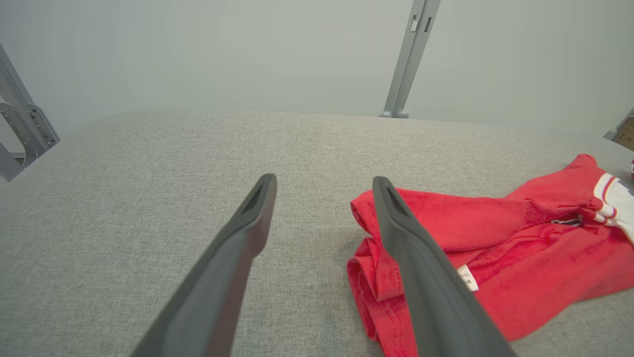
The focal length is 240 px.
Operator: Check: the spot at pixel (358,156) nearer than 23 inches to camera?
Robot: yes
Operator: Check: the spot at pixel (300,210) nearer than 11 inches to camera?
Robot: yes
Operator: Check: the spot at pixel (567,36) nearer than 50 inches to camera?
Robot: yes
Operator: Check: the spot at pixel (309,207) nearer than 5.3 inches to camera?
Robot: no
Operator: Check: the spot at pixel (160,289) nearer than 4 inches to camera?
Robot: no
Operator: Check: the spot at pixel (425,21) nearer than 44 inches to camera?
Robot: yes
